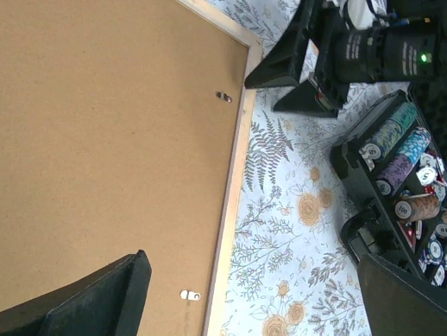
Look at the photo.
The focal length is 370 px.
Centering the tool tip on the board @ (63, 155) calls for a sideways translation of 173 mm left.
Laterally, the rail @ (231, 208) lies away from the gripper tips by 29 mm left.
